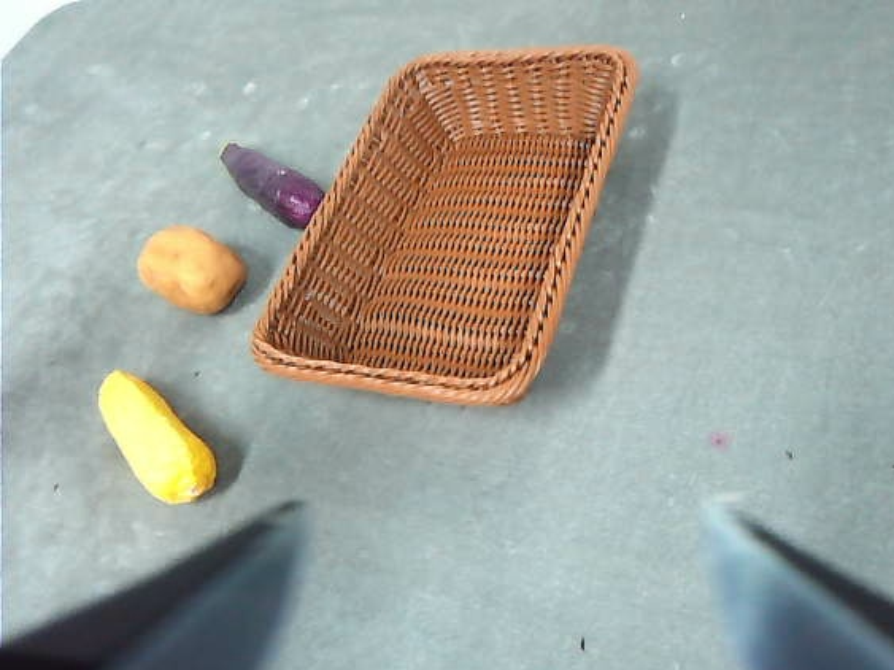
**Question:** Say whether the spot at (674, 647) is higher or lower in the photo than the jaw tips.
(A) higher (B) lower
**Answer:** B

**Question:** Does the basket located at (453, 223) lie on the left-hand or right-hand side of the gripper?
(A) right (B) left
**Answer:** B

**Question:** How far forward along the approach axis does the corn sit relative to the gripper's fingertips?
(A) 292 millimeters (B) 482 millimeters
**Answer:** A

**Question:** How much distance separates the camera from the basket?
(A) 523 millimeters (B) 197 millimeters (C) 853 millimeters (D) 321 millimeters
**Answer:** A

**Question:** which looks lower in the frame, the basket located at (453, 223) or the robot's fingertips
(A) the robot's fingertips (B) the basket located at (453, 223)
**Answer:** A

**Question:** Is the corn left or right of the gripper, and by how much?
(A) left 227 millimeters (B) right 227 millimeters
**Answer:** A

